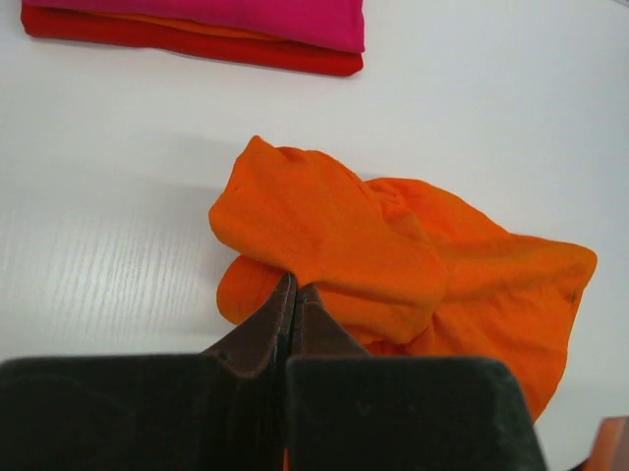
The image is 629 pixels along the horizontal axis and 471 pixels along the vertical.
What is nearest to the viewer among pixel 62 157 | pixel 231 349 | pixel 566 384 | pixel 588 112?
pixel 231 349

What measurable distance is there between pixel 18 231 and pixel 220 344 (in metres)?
0.234

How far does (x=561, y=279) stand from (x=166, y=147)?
36.4 cm

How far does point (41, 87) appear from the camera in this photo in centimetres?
26.4

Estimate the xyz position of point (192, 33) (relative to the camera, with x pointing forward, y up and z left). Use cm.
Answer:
(28.6, 15.5, 9.4)

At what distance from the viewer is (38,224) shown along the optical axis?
9.77 inches

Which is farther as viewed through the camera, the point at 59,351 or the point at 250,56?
the point at 250,56

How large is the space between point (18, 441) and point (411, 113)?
37.2 centimetres

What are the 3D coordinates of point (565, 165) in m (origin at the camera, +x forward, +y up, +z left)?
(0.410, 0.081, -0.268)

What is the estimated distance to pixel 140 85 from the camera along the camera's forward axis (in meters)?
0.286

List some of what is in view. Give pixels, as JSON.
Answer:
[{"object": "orange cloth", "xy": [394, 255]}]

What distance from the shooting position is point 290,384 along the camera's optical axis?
33 mm

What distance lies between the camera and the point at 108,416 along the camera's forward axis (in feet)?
0.102

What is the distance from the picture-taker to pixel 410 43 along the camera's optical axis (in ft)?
1.231

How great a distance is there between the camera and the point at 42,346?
9.30 inches

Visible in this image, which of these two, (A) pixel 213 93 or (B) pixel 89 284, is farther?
(A) pixel 213 93

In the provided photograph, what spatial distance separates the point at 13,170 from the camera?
250mm

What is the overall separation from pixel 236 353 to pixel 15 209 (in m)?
0.248
